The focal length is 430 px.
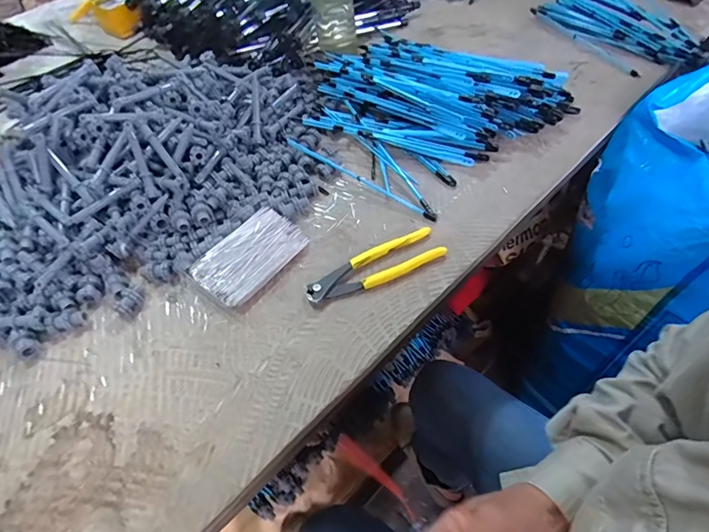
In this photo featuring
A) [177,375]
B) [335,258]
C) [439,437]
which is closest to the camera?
[177,375]

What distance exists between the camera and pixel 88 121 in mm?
551

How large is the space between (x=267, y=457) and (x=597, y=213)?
0.579 metres

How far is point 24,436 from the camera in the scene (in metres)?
0.439

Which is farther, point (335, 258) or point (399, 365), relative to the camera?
point (399, 365)

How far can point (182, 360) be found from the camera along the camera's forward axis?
46.7cm

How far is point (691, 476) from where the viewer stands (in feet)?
0.675

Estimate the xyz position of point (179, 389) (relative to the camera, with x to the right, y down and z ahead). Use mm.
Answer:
(-175, 124, 446)

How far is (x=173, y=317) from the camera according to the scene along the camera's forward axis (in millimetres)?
501

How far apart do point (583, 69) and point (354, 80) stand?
14.21 inches

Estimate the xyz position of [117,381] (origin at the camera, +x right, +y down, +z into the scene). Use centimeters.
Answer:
(-24.5, 12.0, 46.3)

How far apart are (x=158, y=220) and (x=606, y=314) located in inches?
26.25

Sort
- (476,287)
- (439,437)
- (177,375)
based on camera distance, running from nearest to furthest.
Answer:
(177,375), (439,437), (476,287)

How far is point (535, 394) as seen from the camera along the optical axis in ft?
3.345

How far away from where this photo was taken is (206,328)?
485mm

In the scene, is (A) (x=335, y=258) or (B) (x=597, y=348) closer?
(A) (x=335, y=258)

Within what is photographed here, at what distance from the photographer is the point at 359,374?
431 mm

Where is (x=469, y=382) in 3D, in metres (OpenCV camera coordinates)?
(0.173, 0.175, 0.641)

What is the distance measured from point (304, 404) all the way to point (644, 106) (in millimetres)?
608

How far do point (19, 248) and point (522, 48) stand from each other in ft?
2.545

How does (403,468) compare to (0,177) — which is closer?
(0,177)

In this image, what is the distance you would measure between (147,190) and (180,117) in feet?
0.375

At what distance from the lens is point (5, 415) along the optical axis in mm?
456
